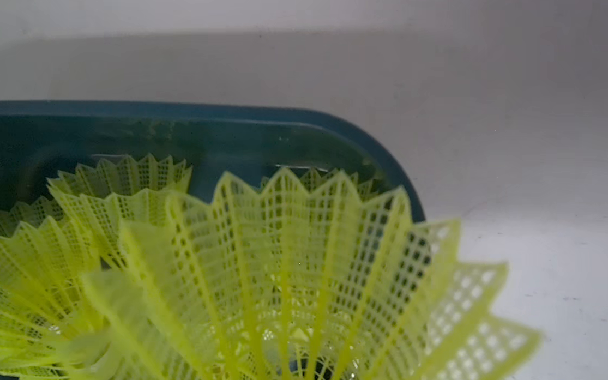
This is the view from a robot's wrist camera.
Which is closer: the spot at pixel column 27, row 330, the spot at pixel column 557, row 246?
the spot at pixel column 27, row 330

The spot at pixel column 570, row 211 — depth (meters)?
0.179 metres

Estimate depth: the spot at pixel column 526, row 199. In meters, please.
0.181 metres

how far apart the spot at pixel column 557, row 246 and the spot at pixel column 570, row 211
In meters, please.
0.016 metres

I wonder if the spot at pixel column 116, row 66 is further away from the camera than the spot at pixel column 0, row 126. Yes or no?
yes

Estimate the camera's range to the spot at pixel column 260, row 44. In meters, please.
0.193 metres

